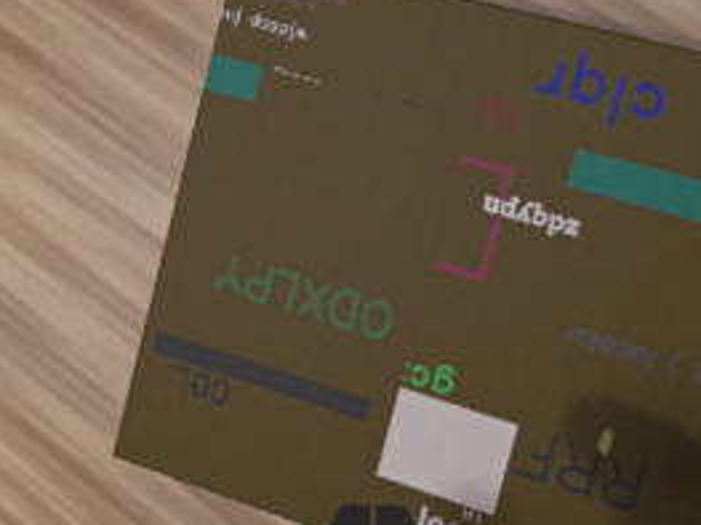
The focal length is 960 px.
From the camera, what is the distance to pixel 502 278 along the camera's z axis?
0.196m

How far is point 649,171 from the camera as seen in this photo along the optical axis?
0.186 meters

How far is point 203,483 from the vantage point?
0.216 metres

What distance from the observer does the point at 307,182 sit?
20.4 cm

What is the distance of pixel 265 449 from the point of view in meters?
0.212

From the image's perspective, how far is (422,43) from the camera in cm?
19.5

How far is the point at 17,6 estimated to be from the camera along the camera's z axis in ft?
0.826

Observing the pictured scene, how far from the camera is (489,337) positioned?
0.197m
